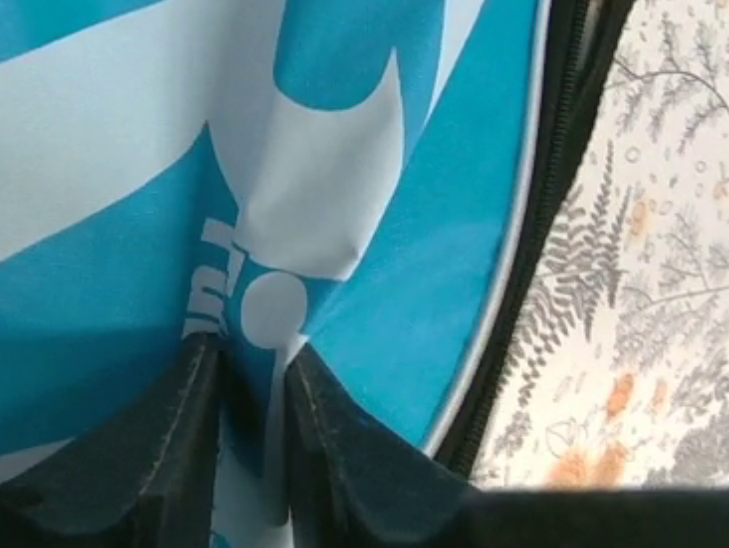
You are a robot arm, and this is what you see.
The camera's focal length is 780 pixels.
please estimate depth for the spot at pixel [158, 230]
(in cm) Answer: 14 cm
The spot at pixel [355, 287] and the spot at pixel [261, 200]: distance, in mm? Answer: 36 mm
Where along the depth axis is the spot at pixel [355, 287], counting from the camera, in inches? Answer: 6 in
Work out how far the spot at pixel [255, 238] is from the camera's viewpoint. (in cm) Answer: 13 cm
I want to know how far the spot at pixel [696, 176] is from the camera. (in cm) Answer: 36 cm
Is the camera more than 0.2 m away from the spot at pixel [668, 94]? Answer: yes
